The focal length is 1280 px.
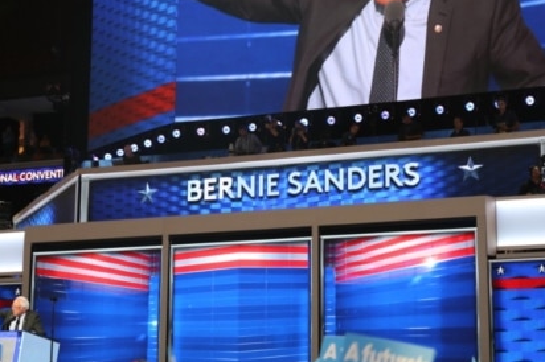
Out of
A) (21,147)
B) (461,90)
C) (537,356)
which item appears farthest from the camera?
(21,147)

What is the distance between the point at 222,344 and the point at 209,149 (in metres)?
5.89

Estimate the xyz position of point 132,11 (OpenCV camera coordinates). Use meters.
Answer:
(-1.85, -2.26, 17.00)

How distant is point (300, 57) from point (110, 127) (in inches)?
112

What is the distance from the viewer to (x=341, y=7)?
618 inches

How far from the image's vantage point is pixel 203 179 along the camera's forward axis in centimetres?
1132

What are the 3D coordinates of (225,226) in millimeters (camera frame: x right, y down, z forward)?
(-390, 380, 10644)

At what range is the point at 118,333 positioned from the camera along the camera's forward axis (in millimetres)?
10823

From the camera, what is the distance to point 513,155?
1031 centimetres

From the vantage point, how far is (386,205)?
10215 mm

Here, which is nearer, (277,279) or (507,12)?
(277,279)

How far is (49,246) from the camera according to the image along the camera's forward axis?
11.3 m

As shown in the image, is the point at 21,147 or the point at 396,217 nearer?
the point at 396,217

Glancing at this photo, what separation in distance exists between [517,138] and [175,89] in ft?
22.5

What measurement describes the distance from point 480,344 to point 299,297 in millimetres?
1563

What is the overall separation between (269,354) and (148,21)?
295 inches

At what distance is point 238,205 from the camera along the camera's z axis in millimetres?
11190

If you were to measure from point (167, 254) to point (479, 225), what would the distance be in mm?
2692

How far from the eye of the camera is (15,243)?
11.7 m

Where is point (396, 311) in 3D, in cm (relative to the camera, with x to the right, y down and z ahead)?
(98, 103, 1008)

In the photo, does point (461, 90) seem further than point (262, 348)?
Yes

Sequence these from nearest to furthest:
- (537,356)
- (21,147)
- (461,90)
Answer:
(537,356) < (461,90) < (21,147)

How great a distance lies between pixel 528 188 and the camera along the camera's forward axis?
10.0 metres
